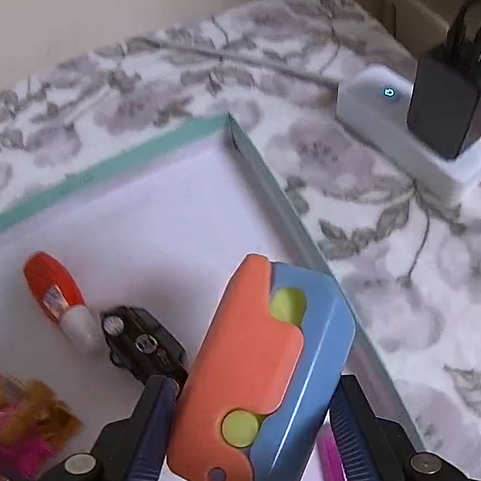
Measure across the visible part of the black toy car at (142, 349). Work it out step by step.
Physical size ≈ 2.9 cm
Edges: (124, 368), (164, 328)
Size in the image = sqrt((164 - 124)^2 + (368 - 328)^2) = 57 px
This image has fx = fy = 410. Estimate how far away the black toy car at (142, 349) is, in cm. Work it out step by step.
Distance from the camera = focal length * physical size / size in the image = 410 * 2.9 / 57 = 20.9 cm
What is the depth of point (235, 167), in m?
0.275
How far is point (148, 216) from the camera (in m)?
0.265
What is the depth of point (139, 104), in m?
0.319
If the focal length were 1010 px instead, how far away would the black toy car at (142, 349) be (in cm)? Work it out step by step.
Distance from the camera = focal length * physical size / size in the image = 1010 * 2.9 / 57 = 51.4 cm
